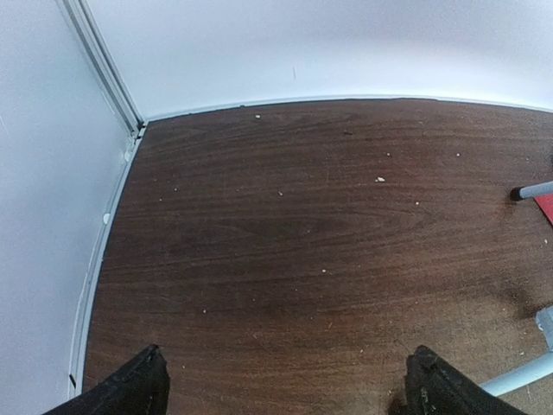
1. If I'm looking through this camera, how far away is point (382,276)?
I'd estimate 11.3 inches.
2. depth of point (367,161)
Its depth is about 14.6 inches.
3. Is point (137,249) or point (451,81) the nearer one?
Point (137,249) is in front.
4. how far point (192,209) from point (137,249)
Around 3.4 inches, point to point.
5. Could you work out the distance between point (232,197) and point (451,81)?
Approximately 17.0 inches.
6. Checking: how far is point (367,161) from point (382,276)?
That's roughly 6.3 inches.
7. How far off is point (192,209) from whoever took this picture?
About 13.9 inches.
